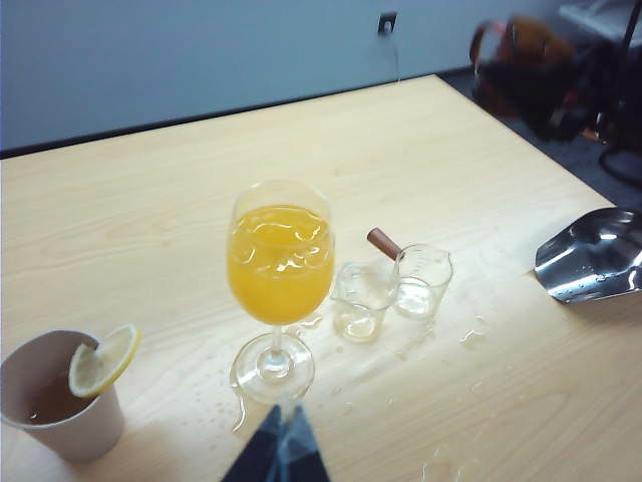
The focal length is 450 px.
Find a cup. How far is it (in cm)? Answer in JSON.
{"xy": [87, 429], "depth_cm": 31.9}
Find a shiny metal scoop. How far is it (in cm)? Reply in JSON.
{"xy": [592, 261], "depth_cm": 55.5}
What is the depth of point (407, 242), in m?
0.572
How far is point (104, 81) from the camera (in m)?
1.724
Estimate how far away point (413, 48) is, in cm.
245.9
